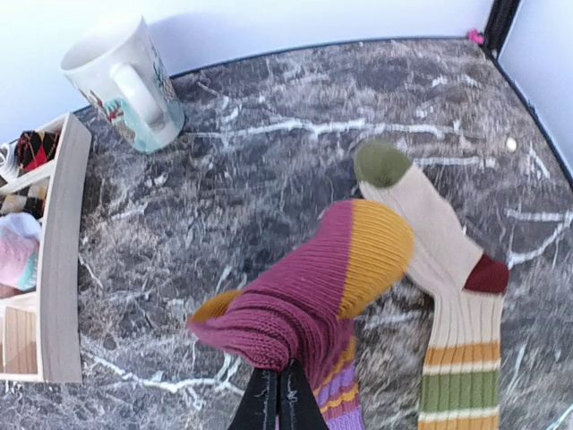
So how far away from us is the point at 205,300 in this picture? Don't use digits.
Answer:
two hundred forty-seven millimetres
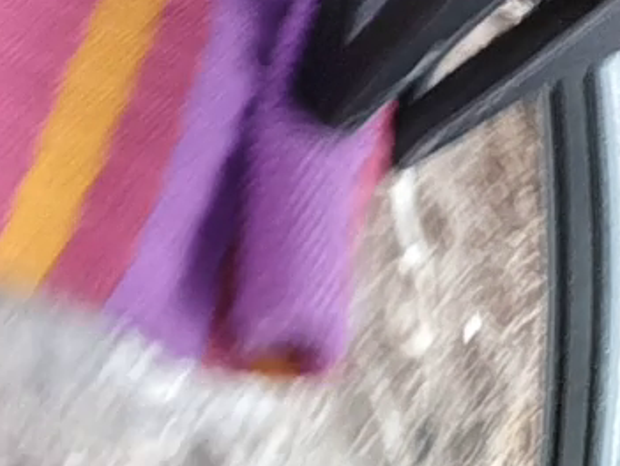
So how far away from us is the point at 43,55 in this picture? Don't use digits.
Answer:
eighty-three millimetres
